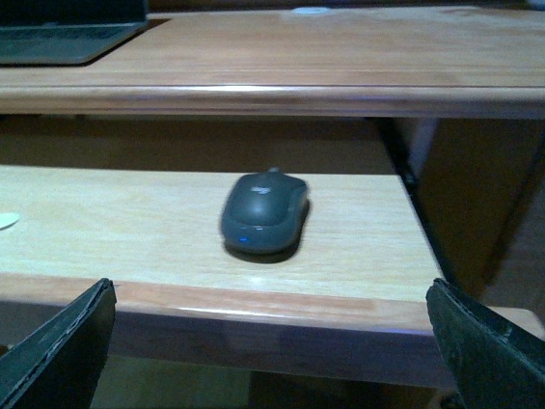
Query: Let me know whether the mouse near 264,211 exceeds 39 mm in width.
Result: Yes.
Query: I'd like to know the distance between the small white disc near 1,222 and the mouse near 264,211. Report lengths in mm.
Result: 225 mm.
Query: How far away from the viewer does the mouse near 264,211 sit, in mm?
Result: 258 mm.
